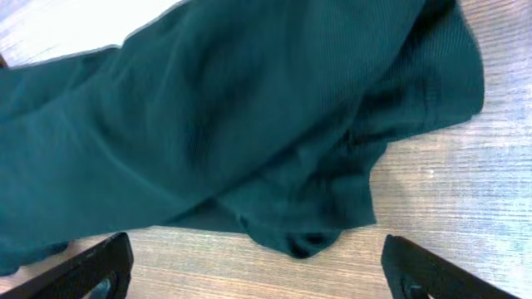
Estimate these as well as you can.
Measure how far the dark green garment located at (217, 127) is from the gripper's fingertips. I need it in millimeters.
65
